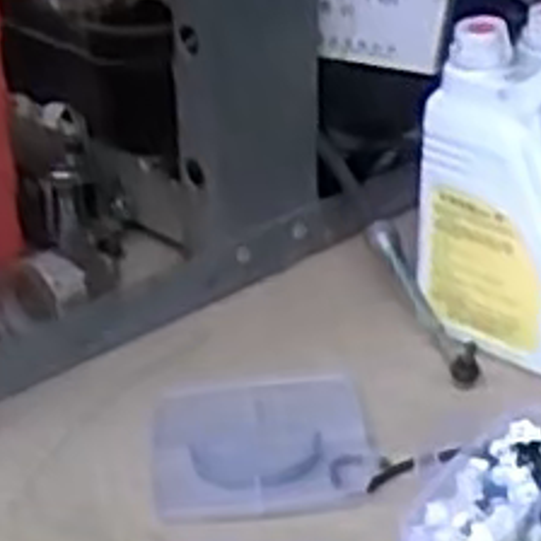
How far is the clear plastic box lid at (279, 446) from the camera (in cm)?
97.3
